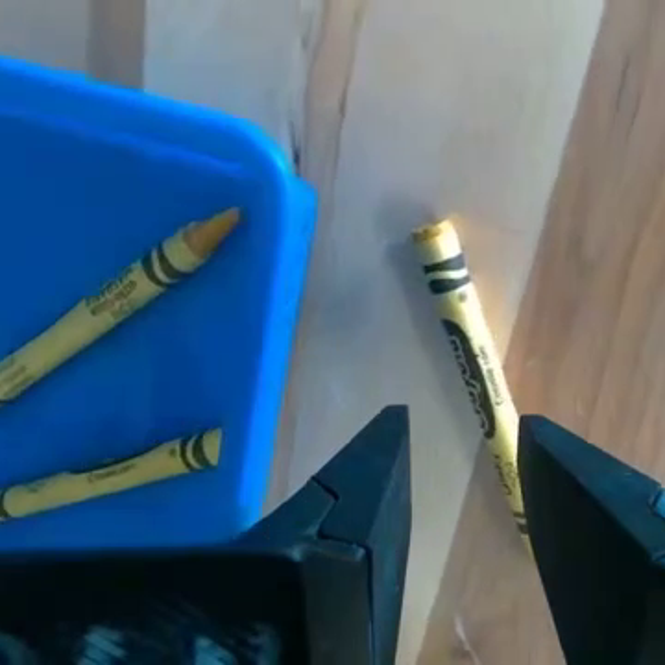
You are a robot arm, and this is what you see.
**How big is the gap between the gripper tips and the short yellow crayon at pixel (436, 239)?
[a] 19 mm
[b] 193 mm
[c] 88 mm
[d] 40 mm**
d

**My fingers vs the blue tray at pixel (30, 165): how far apart, left to right?
[a] left by 97 mm
[b] right by 97 mm**
a

**Forward distance along the tool axis, fingertips to the blue tray?
[a] 5 mm
[b] 9 mm
[c] 39 mm
[d] 19 mm**
c

**Identify whether the end effector should move up or down in the wrist image to point at the blue tray.
[a] down
[b] up**
b

